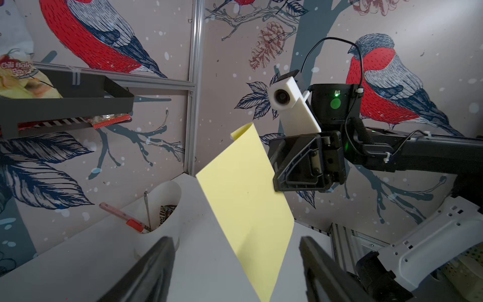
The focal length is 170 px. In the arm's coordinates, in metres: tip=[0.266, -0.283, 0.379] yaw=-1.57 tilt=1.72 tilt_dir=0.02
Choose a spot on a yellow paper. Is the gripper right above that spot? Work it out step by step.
Yellow paper: at (250, 209)
Where the gripper would land: below the image
Error right in the image ≈ 0.011 m
Error up in the image ≈ 0.044 m
Image right, in the arm's axes = (cos(yaw), sin(yaw)) = (cos(-1.57), sin(-1.57)) = (0.001, -1.000)
Image up, in the arm's axes = (-sin(yaw), cos(yaw)) = (1.000, 0.001)
Move = error right × image right + error up × image up = 0.011 × (0.001, -1.000) + 0.044 × (1.000, 0.001) = (0.044, -0.011) m
Target = tip + move = (0.266, -0.283) + (0.044, -0.011) = (0.310, -0.294) m
Length of the move = √(0.044² + (-0.011)²) = 0.045 m
Lined up (within 0.02 m)? 0.045 ≥ 0.02, so no
